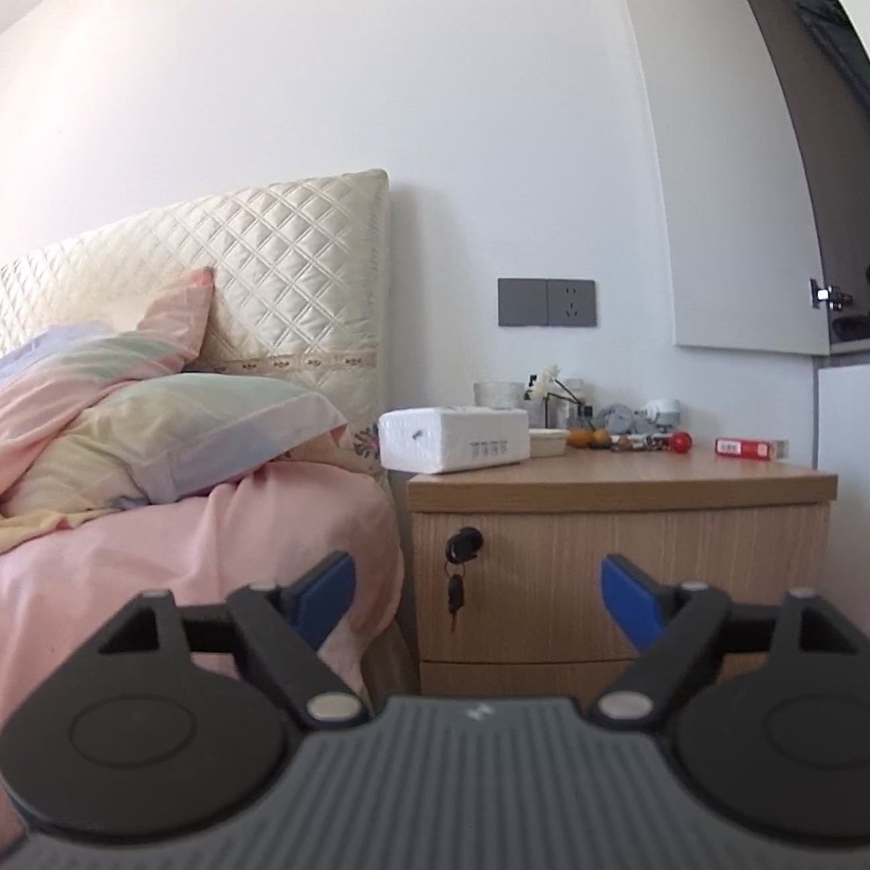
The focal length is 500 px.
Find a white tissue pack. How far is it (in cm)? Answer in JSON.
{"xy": [419, 439], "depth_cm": 44.7}
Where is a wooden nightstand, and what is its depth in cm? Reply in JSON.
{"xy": [742, 527], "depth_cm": 39.4}
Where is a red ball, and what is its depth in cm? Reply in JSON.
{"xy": [679, 442], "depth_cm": 61.7}
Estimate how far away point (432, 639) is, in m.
0.41
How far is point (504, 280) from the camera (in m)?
0.83
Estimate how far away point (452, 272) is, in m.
0.83
